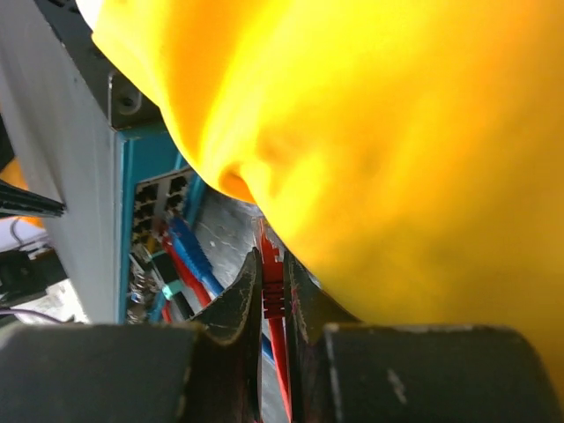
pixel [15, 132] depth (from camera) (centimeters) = 34.4
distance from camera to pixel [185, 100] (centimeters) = 6.5
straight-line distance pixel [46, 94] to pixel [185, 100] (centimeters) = 14.7
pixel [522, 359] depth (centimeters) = 3.2
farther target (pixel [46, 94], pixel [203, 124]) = pixel [46, 94]
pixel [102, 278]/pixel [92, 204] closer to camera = pixel [92, 204]
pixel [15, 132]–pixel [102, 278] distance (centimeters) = 21.8
